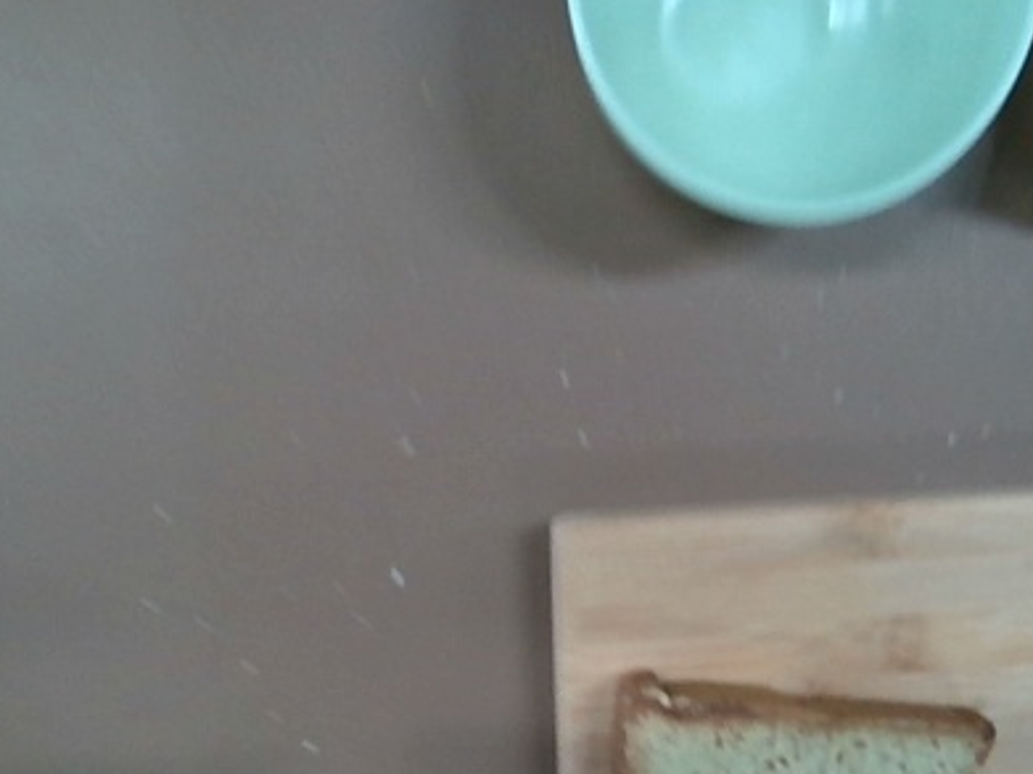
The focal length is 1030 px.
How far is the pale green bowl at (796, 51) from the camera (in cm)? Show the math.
Physical size ≈ 11.1 cm
Edge pixels: (582, 58), (1023, 58)
Size in pixels = 1023 - 582 = 441 px
Depth = focal length · physical size / size in pixels = 1030 · 11.1 / 441 = 25.9 cm
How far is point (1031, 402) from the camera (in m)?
0.325
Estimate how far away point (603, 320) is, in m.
0.312
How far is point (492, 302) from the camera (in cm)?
30.9
